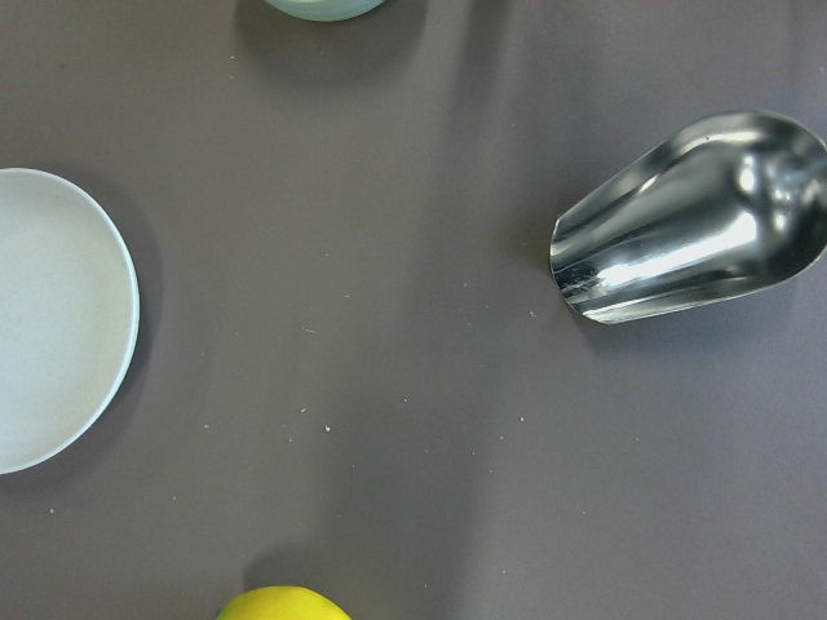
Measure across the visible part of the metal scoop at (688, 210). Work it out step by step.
Actual size ~ 9.1 cm
Endpoints: (671, 138), (710, 302)
Apparent size = sqrt((710 - 671)**2 + (302 - 138)**2) = 169 px
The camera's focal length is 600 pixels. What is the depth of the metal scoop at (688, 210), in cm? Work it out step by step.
Distance from the camera = focal length * actual size / apparent size = 600 * 9.1 / 169 = 32.3 cm
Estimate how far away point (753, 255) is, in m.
0.315
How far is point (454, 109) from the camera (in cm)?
38.1
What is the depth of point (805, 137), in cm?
30.4
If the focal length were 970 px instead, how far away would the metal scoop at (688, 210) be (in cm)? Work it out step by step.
Distance from the camera = focal length * actual size / apparent size = 970 * 9.1 / 169 = 52.2 cm
